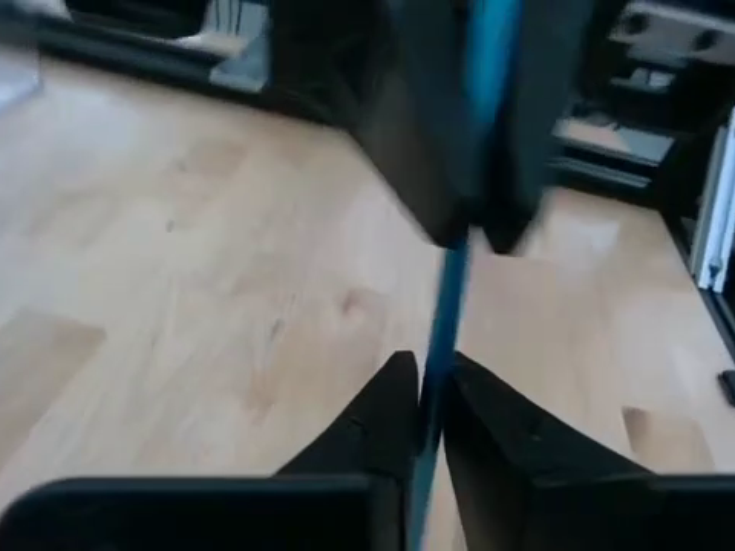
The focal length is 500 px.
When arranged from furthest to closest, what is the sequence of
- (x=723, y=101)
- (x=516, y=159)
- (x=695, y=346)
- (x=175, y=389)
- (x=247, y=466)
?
(x=695, y=346) > (x=175, y=389) > (x=247, y=466) > (x=723, y=101) > (x=516, y=159)

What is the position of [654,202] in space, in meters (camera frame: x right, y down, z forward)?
(0.273, -0.069, 0.464)

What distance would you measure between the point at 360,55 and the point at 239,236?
24.5 centimetres

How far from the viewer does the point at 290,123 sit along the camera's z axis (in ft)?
1.546

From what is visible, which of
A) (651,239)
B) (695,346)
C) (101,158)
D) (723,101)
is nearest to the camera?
(723,101)

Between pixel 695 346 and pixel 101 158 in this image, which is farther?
pixel 101 158

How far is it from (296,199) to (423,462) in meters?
0.311

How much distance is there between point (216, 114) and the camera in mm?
459

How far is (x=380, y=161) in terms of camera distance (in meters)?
0.087

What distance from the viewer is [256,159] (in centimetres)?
41.2

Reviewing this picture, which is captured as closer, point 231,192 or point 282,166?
point 231,192

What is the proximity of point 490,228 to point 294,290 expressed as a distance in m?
0.245

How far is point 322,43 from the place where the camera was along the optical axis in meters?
0.114

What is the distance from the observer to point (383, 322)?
0.300 metres

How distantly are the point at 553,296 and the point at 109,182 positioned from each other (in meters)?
0.326

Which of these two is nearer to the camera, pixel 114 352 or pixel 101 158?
pixel 114 352

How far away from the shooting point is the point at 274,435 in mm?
233

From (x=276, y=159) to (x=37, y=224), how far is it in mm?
180

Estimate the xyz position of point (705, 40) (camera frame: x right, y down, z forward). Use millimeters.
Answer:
(88, -61, 127)

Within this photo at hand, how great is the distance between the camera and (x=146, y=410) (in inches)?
9.14

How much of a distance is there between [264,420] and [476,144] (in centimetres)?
20.1

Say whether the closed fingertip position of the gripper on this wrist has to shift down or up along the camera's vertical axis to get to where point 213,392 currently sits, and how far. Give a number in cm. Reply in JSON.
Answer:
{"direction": "down", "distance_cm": 3.8}

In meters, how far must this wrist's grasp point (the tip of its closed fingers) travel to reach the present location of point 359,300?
0.201

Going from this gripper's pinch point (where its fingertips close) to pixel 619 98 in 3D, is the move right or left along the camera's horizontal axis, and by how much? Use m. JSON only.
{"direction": "right", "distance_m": 0.064}

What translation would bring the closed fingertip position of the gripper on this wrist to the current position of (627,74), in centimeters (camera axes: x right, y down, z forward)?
(6.4, -7.9, 3.5)

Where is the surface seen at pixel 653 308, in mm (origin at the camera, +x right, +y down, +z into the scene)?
(208, 24, 356)

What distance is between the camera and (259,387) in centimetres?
25.1
